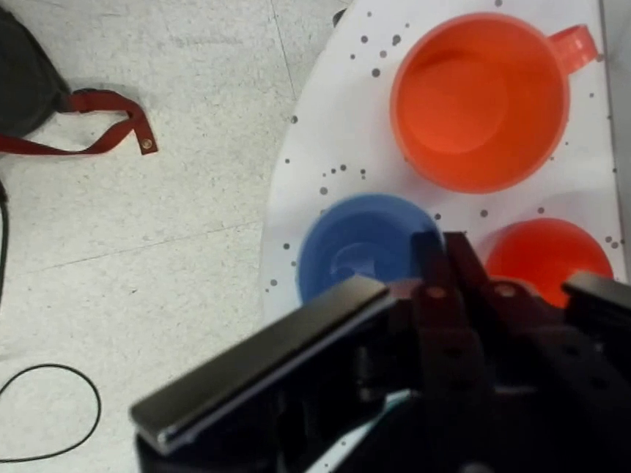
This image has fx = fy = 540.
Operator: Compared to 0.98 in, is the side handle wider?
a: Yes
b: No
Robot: b: No
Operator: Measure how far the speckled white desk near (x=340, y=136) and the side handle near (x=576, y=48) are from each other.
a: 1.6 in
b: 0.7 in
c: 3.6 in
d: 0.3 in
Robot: c: 3.6 in
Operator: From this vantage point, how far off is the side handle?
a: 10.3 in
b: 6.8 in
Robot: b: 6.8 in
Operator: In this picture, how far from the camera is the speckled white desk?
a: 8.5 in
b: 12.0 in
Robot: a: 8.5 in
